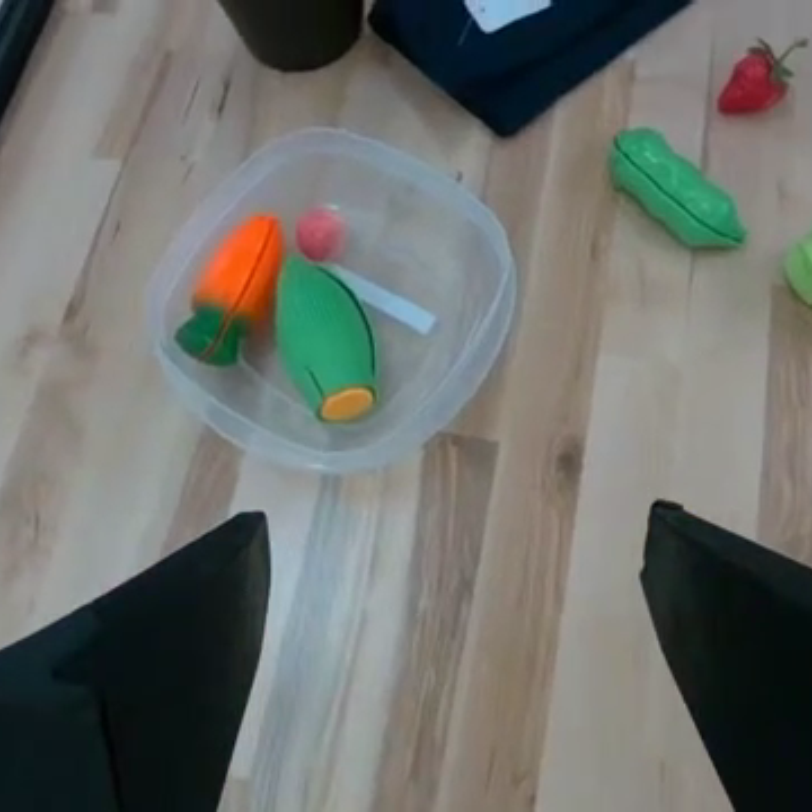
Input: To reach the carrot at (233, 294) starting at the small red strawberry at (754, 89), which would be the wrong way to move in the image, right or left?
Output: right
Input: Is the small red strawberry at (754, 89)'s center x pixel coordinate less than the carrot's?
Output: no
